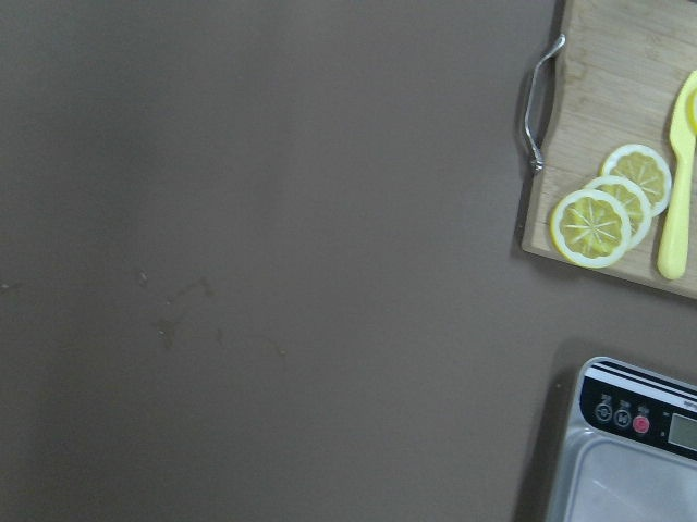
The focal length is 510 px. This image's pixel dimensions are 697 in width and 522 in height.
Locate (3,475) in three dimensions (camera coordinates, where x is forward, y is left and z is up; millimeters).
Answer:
(326, 224, -138)

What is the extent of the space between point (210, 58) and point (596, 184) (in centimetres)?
30.1

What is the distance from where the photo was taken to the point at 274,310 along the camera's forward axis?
0.360m

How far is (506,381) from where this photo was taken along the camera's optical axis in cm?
37.3

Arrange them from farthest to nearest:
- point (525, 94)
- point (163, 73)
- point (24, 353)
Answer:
1. point (525, 94)
2. point (163, 73)
3. point (24, 353)

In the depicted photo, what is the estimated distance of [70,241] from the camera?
1.146 feet

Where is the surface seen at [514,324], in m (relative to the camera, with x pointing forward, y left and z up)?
(0.379, -0.124, -0.045)

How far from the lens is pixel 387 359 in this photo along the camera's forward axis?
0.365 meters

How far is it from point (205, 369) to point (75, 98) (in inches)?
8.46

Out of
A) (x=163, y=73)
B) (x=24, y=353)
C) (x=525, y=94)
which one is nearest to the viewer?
(x=24, y=353)

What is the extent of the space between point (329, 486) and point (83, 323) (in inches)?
7.95

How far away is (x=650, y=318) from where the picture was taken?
393mm

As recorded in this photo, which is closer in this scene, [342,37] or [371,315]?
[371,315]

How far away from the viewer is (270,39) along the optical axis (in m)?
0.384

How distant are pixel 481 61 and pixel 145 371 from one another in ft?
1.126

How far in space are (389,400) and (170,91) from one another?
27.5cm

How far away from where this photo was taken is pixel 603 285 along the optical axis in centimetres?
39.2

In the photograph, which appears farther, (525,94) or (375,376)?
(525,94)

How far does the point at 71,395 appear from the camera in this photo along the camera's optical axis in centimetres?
33.7

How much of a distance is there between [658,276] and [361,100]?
0.856 ft

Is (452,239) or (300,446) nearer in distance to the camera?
(300,446)

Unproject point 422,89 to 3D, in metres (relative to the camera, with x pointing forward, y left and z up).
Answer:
(0.393, -0.057, 0.135)

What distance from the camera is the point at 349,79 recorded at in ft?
1.271
